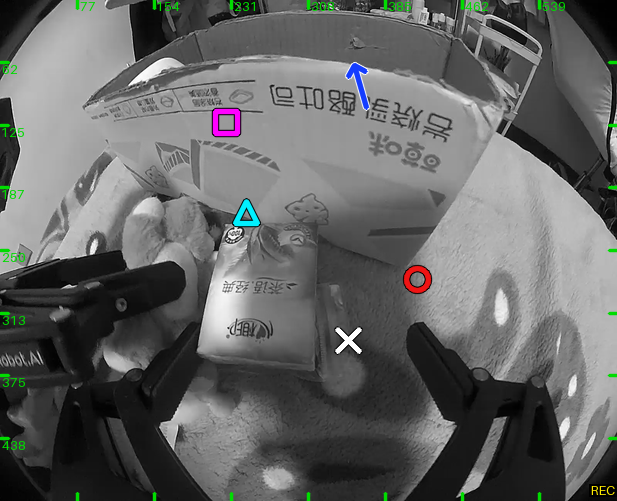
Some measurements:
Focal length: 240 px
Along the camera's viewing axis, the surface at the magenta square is 81 mm out.
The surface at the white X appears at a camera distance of 130 mm.
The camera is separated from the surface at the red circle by 140 mm.
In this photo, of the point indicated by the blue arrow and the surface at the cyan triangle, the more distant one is the surface at the cyan triangle.
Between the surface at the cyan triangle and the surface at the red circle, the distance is 119 mm.
